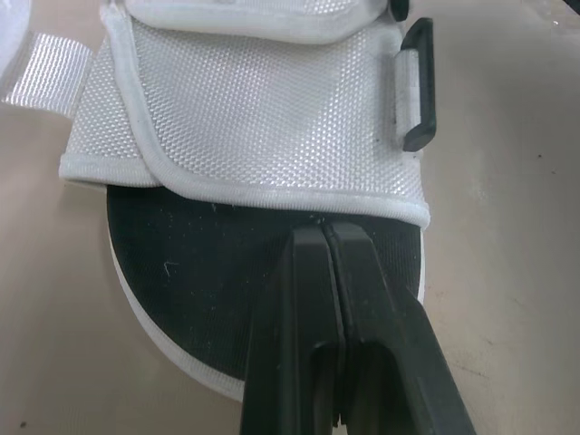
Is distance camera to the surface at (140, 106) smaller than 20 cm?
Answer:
yes
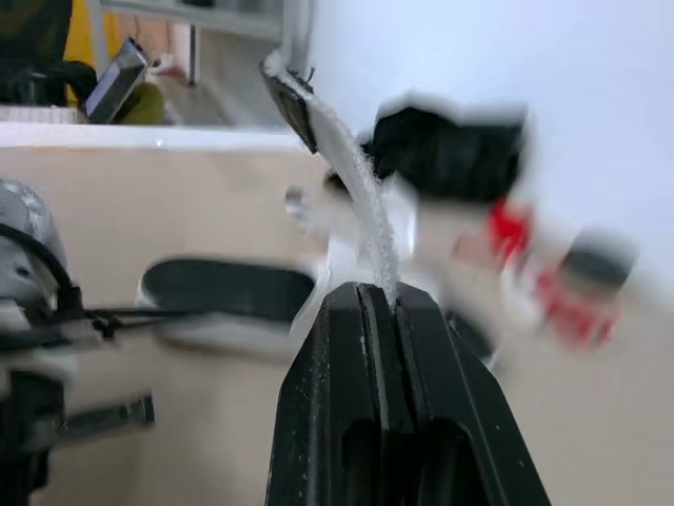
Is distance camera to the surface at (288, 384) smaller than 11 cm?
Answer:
yes
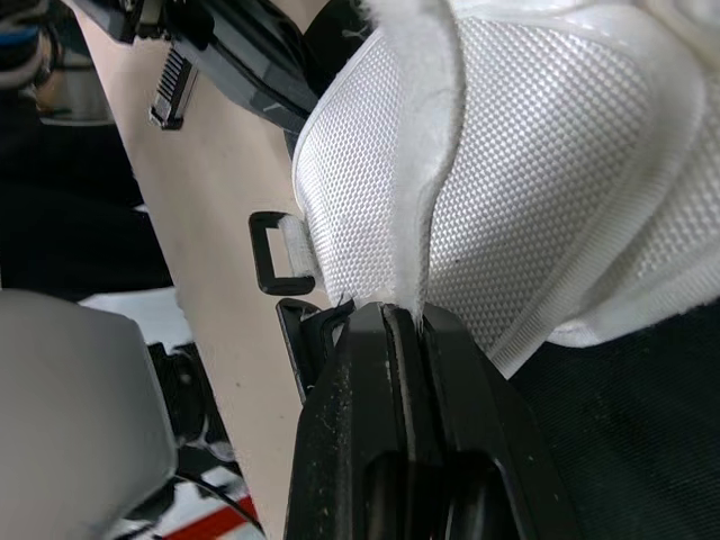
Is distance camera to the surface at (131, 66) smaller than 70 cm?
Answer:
yes
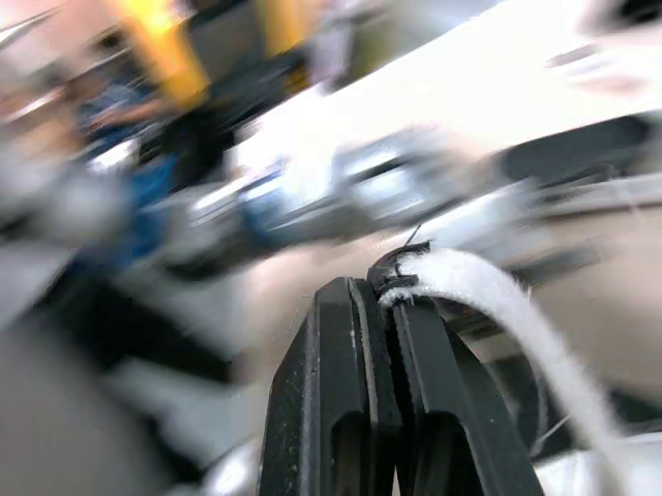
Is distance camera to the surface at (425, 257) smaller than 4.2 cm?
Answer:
no
